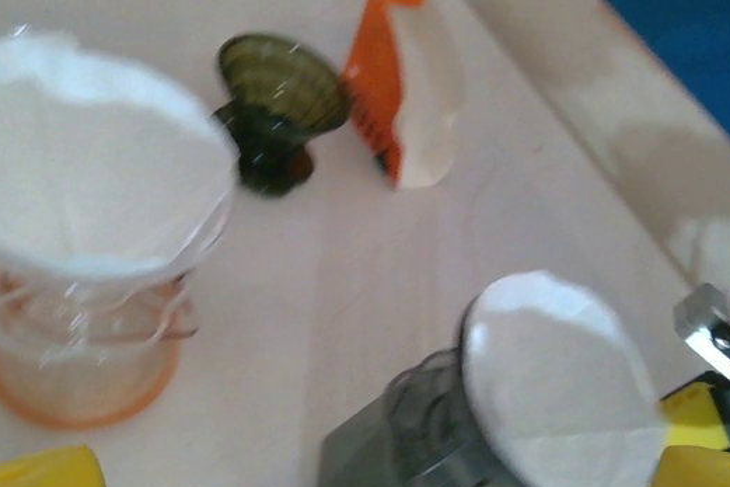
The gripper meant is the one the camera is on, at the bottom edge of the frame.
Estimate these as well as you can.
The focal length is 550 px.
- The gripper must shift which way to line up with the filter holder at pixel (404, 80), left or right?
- Right.
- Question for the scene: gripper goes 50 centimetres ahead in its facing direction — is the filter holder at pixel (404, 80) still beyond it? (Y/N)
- N.
